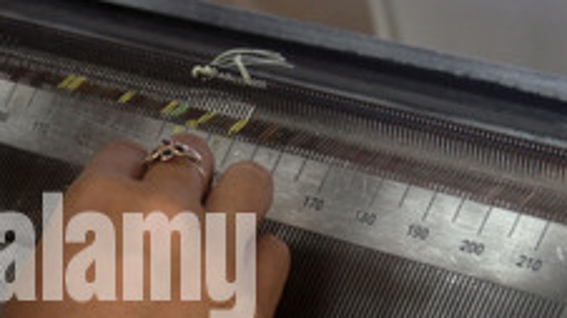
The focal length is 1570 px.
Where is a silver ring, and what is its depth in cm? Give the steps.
Position in the image: (174, 153)
Edges: (149, 153), (201, 161)
Size in pixels = sqrt((201 - 149)^2 + (161 - 153)^2) = 53 px
True size: about 1.8 cm
Depth = focal length * true size / size in pixels = 1570 * 1.8 / 53 = 53.3 cm
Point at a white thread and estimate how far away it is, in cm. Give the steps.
Position in the image: (239, 63)
Edges: (191, 71), (284, 58)
Size in pixels = sqrt((284 - 191)^2 + (71 - 58)^2) = 94 px
True size: about 3.7 cm
Depth = focal length * true size / size in pixels = 1570 * 3.7 / 94 = 61.8 cm
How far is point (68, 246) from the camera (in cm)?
49.7
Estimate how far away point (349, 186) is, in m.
0.558
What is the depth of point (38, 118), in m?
0.610
